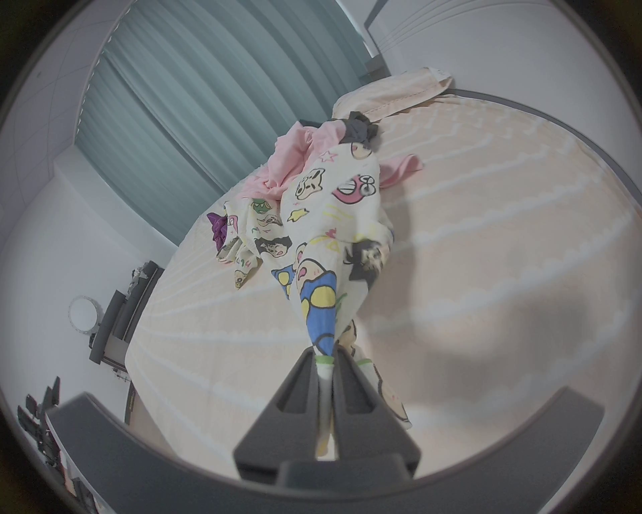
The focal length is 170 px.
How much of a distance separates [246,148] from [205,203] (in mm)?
872

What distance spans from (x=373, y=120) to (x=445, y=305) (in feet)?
1.90

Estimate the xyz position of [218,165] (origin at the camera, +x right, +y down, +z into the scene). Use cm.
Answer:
(-98.4, -88.6, 139.9)

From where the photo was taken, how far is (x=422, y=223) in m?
0.17

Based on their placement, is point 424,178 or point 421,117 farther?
point 421,117

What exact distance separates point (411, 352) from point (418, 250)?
0.10 metres

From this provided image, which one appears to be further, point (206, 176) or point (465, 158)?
point (206, 176)

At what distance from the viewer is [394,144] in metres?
0.32

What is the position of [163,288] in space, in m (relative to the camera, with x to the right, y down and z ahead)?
(-0.835, 0.166, 0.719)

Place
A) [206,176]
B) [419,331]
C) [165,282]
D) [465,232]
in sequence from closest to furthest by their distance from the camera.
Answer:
[419,331], [465,232], [165,282], [206,176]

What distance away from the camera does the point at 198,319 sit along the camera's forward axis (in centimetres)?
31.4

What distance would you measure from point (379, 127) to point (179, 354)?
0.77 meters

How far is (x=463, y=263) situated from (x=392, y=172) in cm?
17.5

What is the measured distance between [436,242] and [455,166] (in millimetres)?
150

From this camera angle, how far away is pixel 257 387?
15.5 centimetres

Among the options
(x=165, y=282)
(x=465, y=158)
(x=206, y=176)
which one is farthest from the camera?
(x=206, y=176)

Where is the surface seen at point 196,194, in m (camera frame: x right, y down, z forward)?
(-1.391, -0.705, 1.631)

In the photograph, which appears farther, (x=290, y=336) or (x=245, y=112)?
(x=245, y=112)

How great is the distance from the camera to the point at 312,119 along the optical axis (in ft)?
3.69

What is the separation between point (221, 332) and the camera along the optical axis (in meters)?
0.24

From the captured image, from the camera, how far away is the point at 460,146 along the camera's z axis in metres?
0.21

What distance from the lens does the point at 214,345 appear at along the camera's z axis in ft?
0.77

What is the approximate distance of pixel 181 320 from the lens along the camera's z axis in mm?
363
